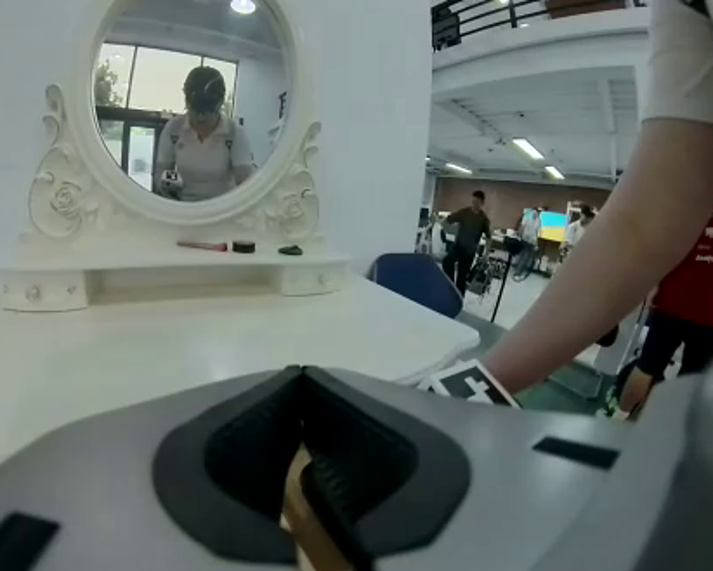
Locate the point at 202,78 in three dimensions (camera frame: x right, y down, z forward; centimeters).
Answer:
(-31.5, -44.0, 38.6)

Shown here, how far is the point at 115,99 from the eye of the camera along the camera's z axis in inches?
11.32

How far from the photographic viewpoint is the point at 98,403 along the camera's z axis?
213 millimetres

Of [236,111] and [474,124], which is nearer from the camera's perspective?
[236,111]

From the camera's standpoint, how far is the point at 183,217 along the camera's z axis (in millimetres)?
449

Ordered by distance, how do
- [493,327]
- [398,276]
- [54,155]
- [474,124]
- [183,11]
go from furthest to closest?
[474,124], [493,327], [398,276], [183,11], [54,155]

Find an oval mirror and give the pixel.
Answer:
(196, 103)

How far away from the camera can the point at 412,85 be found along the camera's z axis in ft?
2.546

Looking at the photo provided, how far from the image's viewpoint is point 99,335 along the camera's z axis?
0.303 meters

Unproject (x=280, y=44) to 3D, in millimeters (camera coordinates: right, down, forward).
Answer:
(-153, -566, 440)

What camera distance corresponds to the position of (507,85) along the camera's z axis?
222.1cm

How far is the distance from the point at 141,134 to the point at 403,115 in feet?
2.602

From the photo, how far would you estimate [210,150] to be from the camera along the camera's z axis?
0.457 metres

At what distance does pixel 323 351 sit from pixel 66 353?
40.1 cm

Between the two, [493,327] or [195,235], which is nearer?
[195,235]

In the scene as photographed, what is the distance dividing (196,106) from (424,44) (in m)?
0.893

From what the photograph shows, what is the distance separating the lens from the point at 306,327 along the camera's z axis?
473mm

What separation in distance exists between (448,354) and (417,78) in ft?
2.988
